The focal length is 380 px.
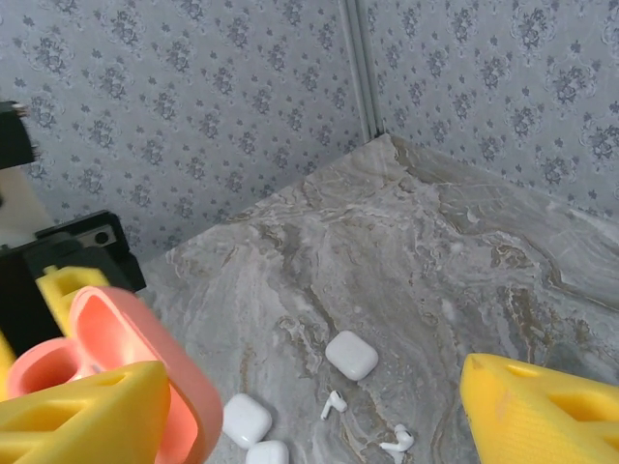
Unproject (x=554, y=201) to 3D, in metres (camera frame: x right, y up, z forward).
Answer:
(0.361, 0.045, 0.556)

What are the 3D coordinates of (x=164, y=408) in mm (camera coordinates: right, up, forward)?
(-36, -43, 92)

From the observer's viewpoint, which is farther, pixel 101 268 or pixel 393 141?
pixel 393 141

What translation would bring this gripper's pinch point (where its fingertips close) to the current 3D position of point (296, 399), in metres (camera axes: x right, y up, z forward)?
(-0.018, -0.156, 0.335)

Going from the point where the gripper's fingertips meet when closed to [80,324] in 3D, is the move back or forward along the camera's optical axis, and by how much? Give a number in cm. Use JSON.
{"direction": "forward", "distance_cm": 1.8}

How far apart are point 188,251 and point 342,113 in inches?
17.89

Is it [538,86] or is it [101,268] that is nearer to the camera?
[101,268]

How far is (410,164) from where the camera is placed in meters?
0.73

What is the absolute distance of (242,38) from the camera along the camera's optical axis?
2.228ft

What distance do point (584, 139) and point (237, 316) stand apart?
0.53 meters

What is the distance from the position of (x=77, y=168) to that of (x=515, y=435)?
2.413 ft

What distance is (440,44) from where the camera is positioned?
624 mm

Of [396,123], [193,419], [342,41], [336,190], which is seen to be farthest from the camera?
[396,123]

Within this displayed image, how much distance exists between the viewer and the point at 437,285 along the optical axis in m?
0.50

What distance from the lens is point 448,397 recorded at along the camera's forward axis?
1.267 ft

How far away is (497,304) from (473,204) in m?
0.20

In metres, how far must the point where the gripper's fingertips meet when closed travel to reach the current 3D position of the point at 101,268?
0.11

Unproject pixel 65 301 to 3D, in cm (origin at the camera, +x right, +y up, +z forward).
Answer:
(-8.7, -2.5, 13.3)

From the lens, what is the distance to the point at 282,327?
512mm

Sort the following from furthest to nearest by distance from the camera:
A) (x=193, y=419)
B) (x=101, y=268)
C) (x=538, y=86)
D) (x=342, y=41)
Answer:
1. (x=342, y=41)
2. (x=538, y=86)
3. (x=101, y=268)
4. (x=193, y=419)

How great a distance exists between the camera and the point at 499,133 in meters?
0.61

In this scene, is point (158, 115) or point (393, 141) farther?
point (393, 141)

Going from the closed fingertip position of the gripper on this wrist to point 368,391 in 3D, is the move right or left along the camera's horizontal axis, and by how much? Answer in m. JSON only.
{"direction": "right", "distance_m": 0.062}

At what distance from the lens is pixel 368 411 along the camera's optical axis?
397 mm

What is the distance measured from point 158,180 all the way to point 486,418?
2.398 ft

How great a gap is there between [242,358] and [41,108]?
49.3 cm

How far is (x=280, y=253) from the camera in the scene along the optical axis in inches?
24.81
